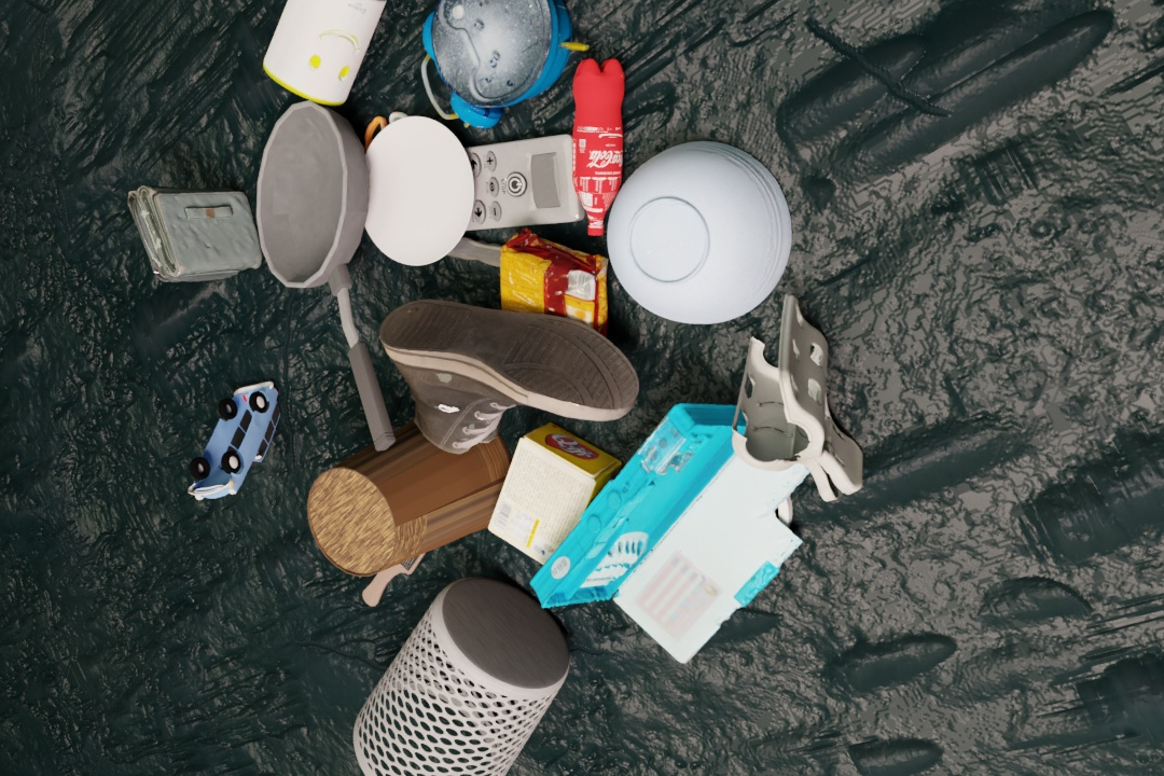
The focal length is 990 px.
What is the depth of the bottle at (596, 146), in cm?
82.1
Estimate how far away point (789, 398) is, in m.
0.702
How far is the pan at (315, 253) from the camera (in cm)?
93.1
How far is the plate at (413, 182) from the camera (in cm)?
91.7
